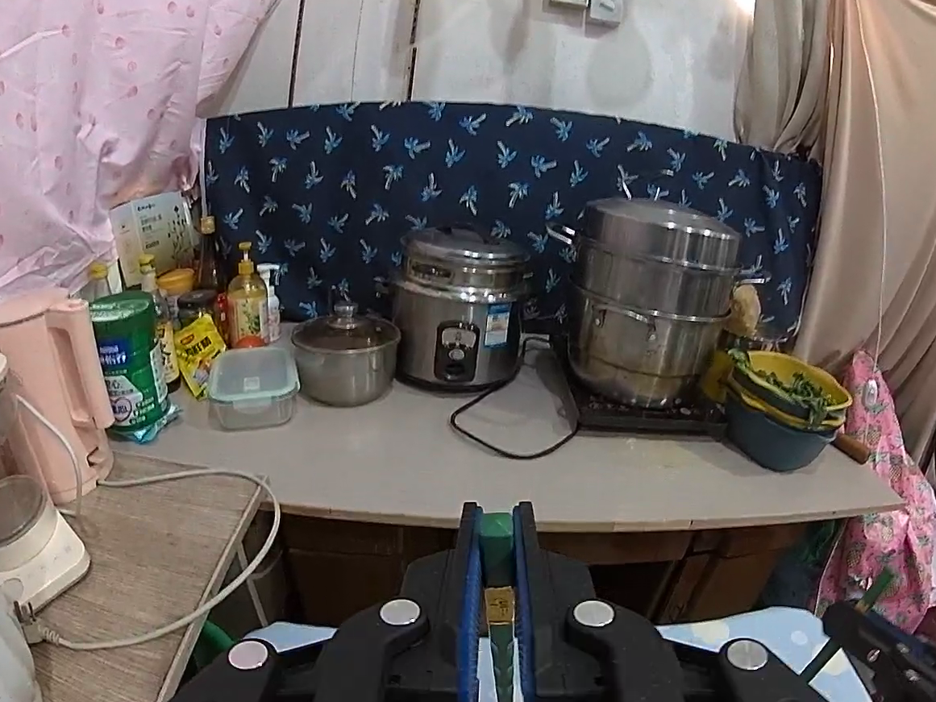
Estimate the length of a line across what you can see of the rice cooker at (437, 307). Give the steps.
Real size ≈ 22.4 cm
Edge pixels: (392, 305), (520, 311)
Apparent size = √((520 − 392)² + (311 − 305)²) = 128 px
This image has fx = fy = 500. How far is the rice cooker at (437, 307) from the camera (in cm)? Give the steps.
Distance from the camera = focal length × real size ÷ apparent size = 500 × 22.4 ÷ 128 = 87.5 cm
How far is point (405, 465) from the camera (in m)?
0.679
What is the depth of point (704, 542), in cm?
83.6
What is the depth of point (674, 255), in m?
0.691
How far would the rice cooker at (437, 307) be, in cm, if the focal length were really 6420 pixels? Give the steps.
Distance from the camera = focal length × real size ÷ apparent size = 6420 × 22.4 ÷ 128 = 1123.5 cm
